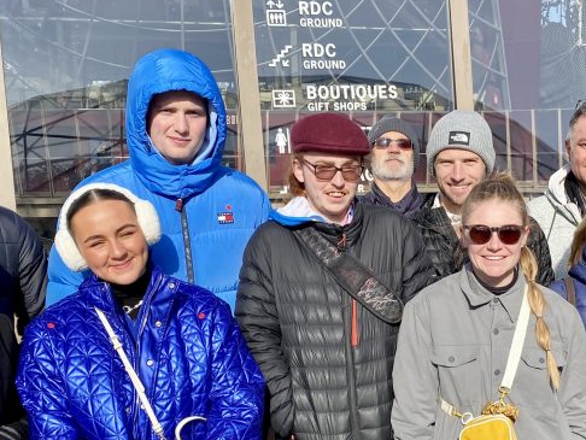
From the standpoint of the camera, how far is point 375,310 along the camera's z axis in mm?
2577

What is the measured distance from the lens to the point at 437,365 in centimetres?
241

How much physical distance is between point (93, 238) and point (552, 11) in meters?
3.20

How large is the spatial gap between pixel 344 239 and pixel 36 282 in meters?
1.10

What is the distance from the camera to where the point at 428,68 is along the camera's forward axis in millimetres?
4396

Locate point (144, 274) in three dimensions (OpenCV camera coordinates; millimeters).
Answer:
(-431, 164, 2460)

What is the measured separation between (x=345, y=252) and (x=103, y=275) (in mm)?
756

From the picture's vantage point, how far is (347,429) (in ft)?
8.34

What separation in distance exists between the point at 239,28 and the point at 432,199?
1306 mm

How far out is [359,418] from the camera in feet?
8.36

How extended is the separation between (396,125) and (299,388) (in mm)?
1451

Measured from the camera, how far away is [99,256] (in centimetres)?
237

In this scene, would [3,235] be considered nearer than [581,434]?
No

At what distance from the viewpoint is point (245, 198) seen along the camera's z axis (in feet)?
10.0

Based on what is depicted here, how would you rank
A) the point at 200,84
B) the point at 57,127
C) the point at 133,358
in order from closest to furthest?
the point at 133,358 → the point at 200,84 → the point at 57,127

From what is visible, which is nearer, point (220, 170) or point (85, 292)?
point (85, 292)

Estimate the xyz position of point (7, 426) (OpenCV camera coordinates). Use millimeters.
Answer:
(-775, 572, 2314)

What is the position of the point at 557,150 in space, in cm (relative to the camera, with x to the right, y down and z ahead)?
(150, -40, 447)

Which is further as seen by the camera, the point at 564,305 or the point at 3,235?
the point at 3,235

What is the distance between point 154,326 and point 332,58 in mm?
2366

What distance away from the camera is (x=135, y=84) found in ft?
9.55

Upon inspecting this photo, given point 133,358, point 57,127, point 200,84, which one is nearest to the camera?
point 133,358

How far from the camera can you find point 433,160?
11.0 ft
